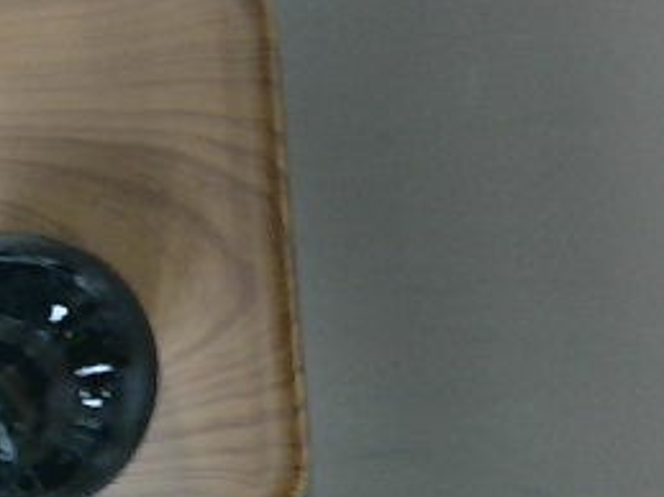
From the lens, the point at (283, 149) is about 43.9 centimeters away.
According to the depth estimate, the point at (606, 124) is 46.4 centimeters from the camera.
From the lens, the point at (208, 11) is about 43.6 centimeters away.
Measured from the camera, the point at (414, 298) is 45.3 centimeters away.
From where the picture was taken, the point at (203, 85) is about 43.6 centimeters away.
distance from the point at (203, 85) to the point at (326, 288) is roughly 8.8 centimeters
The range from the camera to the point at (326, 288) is 44.8 centimeters.
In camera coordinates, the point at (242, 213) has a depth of 43.9 centimeters.
